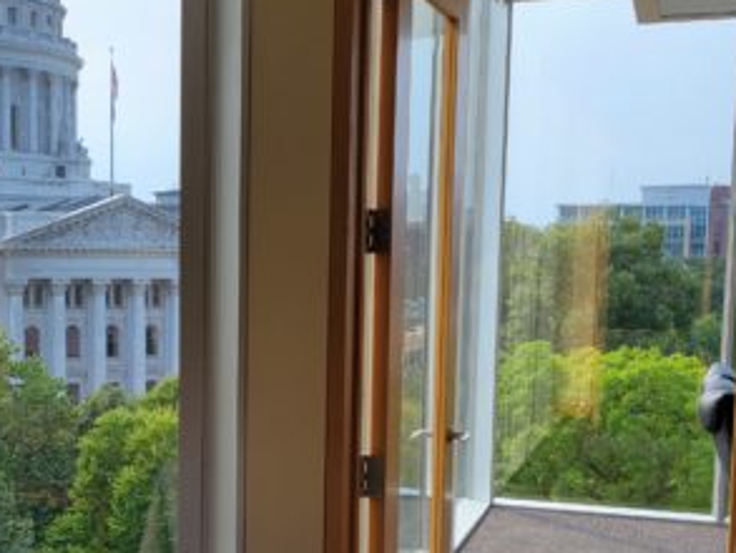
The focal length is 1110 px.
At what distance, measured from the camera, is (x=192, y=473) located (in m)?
3.01

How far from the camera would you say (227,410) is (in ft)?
9.82

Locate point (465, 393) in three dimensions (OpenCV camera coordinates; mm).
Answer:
(499, 609, 5796)

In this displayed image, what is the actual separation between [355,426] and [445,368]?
82 centimetres

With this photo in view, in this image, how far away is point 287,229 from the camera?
2.89m

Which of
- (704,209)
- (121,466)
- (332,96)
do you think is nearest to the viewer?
(332,96)

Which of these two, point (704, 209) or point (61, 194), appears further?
point (704, 209)

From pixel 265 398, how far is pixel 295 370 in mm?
114

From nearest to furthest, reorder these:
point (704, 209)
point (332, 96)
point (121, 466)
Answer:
1. point (332, 96)
2. point (121, 466)
3. point (704, 209)

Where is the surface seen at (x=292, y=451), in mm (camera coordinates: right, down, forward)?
(-198, 460, 2890)

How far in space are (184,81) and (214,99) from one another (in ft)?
0.31

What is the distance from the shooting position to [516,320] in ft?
20.1

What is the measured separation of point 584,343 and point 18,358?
321cm

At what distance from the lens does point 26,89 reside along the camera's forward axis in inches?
139

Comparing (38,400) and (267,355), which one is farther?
(38,400)

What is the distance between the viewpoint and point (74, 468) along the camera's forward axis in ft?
11.4

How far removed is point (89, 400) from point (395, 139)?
4.25 ft

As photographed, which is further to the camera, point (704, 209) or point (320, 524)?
point (704, 209)

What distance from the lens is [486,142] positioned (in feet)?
19.6

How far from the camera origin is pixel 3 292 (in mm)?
3570

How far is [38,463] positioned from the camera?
3530 mm

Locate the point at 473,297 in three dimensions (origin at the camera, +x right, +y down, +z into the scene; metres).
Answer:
(0.54, 0.12, 5.92)

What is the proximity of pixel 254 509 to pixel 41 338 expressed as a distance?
109 cm
